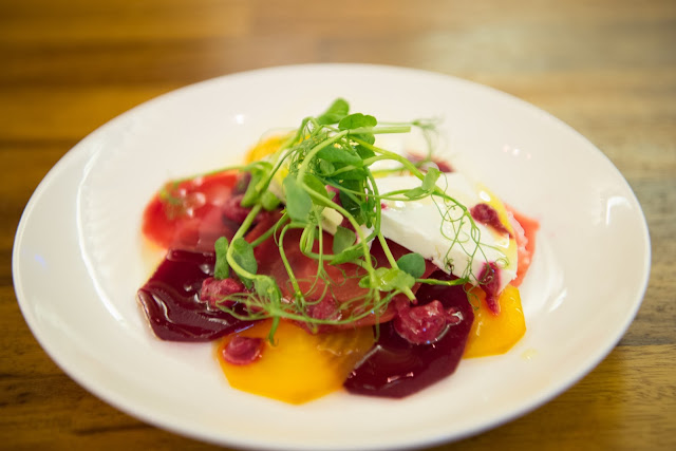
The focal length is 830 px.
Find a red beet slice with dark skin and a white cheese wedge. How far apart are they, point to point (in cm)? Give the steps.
Red beet slice with dark skin: at (415, 359), depth ≈ 31.3 cm
White cheese wedge: at (449, 227), depth ≈ 35.2 cm
Difference in the image plane ≈ 5.3 cm
Depth difference = 35.2 - 31.3 = 3.9 cm
Straight-line distance = sqrt(difference in the image plane^2 + depth difference^2) = sqrt(5.3^2 + 3.9^2) = 6.6 cm
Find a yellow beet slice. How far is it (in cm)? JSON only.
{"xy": [297, 361], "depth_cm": 31.8}
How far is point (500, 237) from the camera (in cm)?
35.5
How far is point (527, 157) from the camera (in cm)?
39.8
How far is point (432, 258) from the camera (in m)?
0.349
